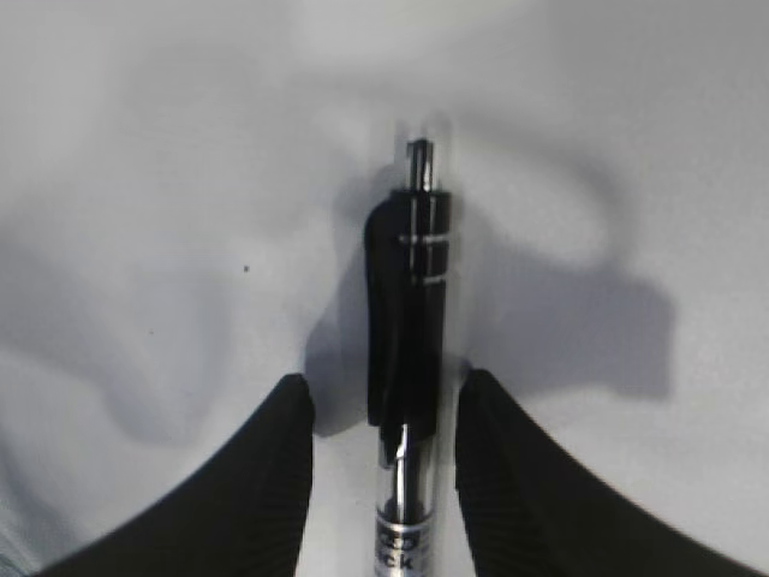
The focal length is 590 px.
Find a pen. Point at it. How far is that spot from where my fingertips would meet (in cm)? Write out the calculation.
Where the fingertips would meet: pixel (381, 388), depth ≈ 12.1 cm
Pen: pixel (406, 228), depth ≈ 10.7 cm
Forward = object depth - fingertip depth = 10.7 - 12.1 = -1.4 cm
Right of the fingertips ≈ 0.5 cm
Down from the fingertips ≈ -3.2 cm
Total distance = √(forward² + right² + down²) = √((-1.4)² + 0.5² + (-3.2)²) = 3.5 cm
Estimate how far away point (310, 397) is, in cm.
11.3
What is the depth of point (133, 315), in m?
0.126
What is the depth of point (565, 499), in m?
0.074
